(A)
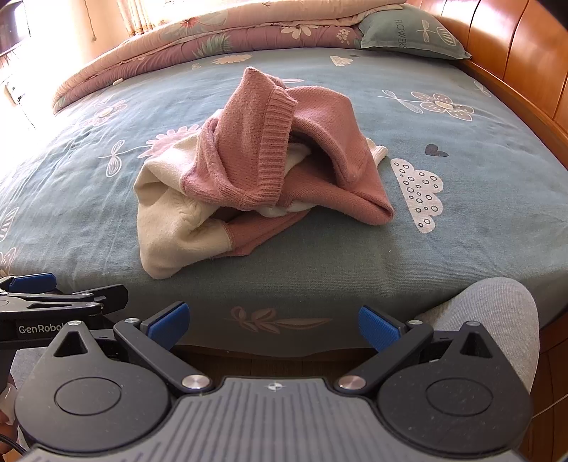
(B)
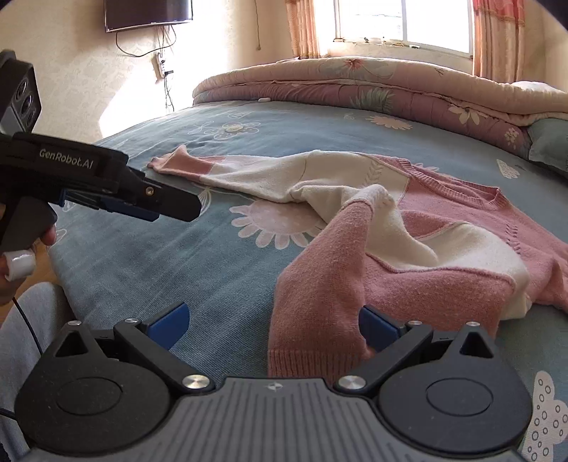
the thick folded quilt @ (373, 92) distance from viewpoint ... 0.81 m
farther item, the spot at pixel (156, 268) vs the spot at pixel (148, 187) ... The spot at pixel (156, 268)
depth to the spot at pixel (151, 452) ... 0.03 m
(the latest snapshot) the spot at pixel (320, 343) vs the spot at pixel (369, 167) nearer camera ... The spot at pixel (320, 343)
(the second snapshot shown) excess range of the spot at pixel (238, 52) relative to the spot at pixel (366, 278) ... 1.81 m
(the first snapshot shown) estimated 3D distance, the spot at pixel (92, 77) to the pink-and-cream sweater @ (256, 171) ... 1.43 m
